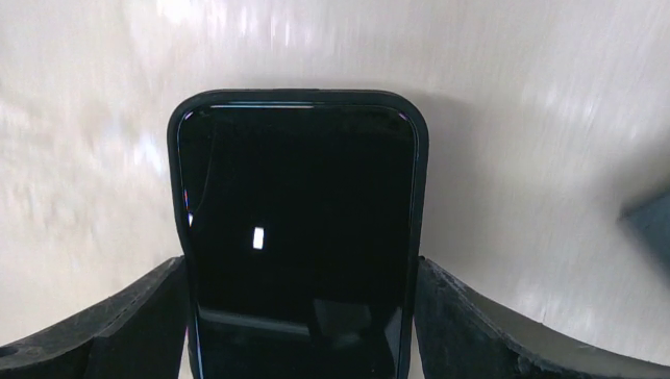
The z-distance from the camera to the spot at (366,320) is 14 cm.
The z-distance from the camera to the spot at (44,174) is 21 cm.
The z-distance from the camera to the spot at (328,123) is 13 cm.
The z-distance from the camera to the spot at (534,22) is 14 cm.
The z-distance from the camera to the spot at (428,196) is 16 cm.
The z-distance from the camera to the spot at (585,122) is 15 cm.
